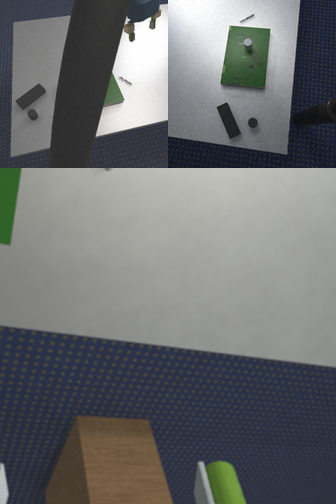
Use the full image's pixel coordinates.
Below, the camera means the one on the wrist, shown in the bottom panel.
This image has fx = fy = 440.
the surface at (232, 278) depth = 51.2 centimetres
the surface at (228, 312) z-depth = 54.7 centimetres
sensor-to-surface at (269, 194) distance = 45.3 centimetres
